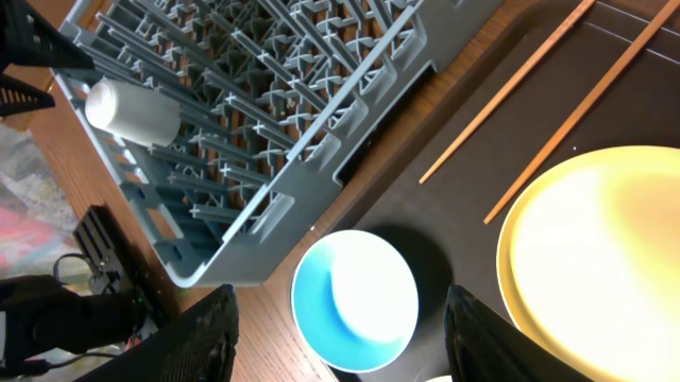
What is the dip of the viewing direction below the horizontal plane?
63 degrees
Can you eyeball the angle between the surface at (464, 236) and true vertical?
90 degrees
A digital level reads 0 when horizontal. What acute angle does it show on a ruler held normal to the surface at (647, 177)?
71 degrees
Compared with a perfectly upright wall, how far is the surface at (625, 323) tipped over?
88 degrees
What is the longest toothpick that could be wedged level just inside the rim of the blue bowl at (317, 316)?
4 inches
